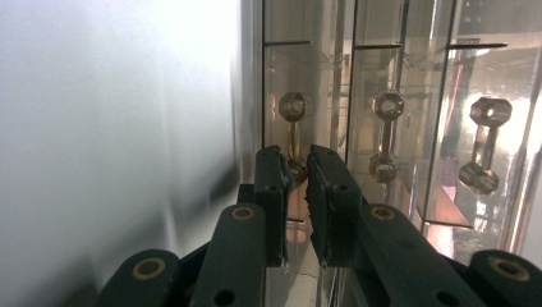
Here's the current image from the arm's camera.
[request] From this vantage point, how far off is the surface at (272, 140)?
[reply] Approx. 0.120 metres
